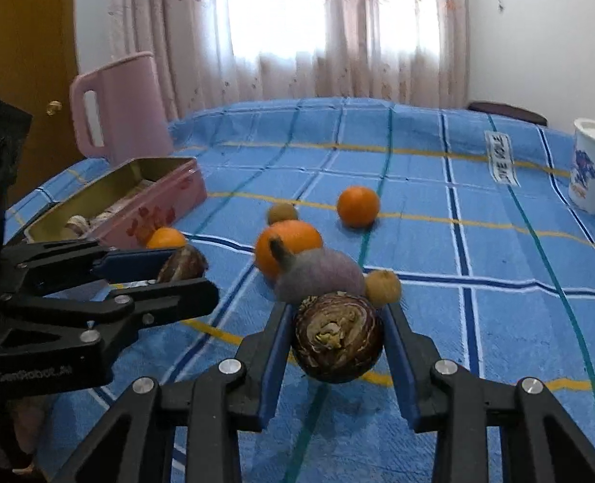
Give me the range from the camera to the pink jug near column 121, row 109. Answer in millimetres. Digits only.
428
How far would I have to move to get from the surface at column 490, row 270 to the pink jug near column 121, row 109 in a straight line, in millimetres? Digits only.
582
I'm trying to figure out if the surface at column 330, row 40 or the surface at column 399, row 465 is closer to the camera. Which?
surface at column 399, row 465
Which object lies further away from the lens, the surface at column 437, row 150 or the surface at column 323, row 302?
surface at column 437, row 150
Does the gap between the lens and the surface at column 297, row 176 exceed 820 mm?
No
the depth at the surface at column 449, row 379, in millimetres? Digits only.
67
